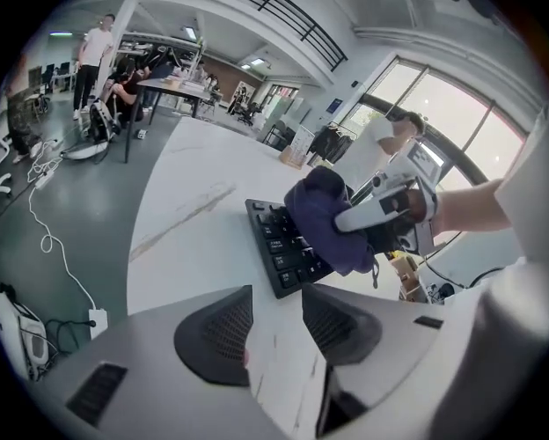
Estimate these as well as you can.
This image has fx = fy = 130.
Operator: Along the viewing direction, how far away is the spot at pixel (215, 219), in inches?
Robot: 6.0 in
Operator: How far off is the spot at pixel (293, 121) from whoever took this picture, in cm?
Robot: 335.7 cm
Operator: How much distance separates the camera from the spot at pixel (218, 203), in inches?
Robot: 6.7 in
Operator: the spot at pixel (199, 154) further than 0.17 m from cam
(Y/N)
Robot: Y
